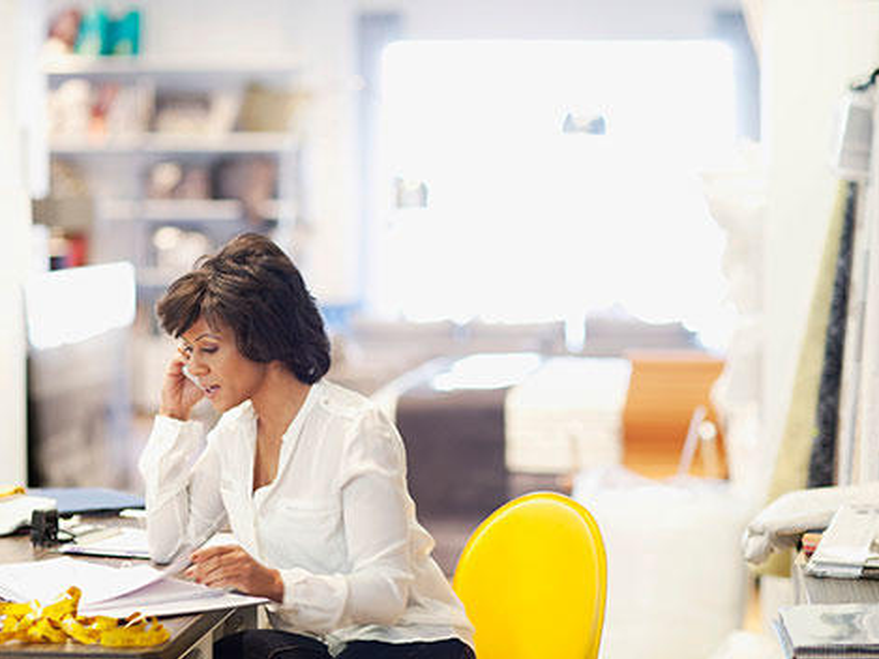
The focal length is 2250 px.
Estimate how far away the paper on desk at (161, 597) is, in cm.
311.1
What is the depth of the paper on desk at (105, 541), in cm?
351.3
